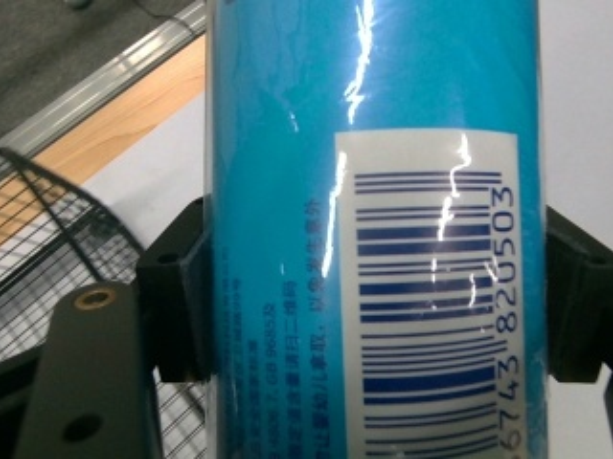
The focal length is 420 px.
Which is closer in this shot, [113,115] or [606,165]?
[606,165]

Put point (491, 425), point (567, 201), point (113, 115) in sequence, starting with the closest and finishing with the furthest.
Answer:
1. point (491, 425)
2. point (567, 201)
3. point (113, 115)

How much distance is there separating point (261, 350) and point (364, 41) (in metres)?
0.052

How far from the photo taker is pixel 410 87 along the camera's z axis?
64 millimetres

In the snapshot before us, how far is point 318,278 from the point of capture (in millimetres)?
65

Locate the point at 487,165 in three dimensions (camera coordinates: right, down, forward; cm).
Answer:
(2.9, -1.0, 6.5)

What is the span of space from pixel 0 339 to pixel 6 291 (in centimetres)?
3.3

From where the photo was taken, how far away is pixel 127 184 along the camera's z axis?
0.321 m

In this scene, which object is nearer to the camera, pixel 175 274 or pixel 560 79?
pixel 175 274

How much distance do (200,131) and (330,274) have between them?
0.289 metres

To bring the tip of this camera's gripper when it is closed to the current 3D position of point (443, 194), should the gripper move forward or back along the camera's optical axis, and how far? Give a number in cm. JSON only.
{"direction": "back", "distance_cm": 4.8}

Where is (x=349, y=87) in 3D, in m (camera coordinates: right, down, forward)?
(0.007, -0.022, 0.065)

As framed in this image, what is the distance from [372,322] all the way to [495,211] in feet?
0.087

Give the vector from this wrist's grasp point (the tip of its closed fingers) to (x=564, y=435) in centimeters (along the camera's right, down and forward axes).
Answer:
(14.5, 12.8, 13.9)

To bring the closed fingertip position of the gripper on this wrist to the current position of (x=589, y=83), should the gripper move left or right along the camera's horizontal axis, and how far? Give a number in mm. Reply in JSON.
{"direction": "right", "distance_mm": 207}

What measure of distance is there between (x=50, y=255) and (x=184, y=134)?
0.129m

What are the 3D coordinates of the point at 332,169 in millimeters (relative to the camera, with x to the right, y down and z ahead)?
(4, -9, 65)

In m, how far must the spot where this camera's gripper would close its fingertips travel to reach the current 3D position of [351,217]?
0.048

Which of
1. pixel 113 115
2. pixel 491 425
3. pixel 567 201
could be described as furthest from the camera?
pixel 113 115

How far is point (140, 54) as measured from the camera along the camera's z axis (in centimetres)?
115.3

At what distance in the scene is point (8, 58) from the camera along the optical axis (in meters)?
1.180

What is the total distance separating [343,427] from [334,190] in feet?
0.119

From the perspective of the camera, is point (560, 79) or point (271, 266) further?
point (560, 79)

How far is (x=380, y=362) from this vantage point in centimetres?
6.2

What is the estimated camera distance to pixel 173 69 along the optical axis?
36.7 centimetres

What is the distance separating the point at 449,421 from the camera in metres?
0.062

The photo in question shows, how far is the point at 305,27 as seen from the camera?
0.066 metres
